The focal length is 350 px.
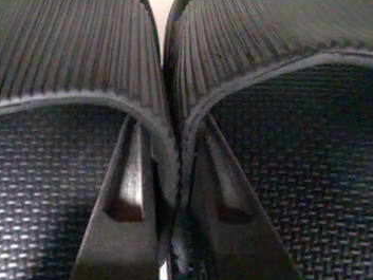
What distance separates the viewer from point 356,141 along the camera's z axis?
154 mm

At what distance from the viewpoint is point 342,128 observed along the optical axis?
0.512 feet

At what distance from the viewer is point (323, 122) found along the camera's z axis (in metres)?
0.156

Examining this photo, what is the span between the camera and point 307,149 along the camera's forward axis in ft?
0.498
